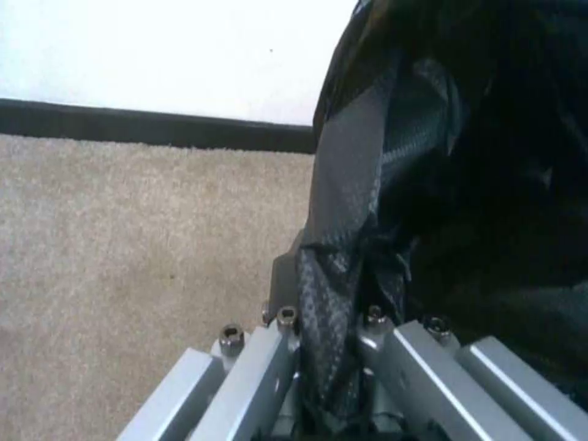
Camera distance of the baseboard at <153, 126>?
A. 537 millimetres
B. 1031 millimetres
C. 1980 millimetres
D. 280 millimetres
A.
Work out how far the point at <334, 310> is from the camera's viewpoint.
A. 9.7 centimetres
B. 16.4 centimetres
A.
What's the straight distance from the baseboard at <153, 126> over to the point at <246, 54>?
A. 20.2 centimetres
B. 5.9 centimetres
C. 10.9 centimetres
A.
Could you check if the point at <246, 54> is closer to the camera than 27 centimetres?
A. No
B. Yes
A.
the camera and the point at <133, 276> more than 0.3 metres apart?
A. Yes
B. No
A.
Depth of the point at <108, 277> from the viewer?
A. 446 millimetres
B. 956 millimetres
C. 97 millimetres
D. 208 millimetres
A.
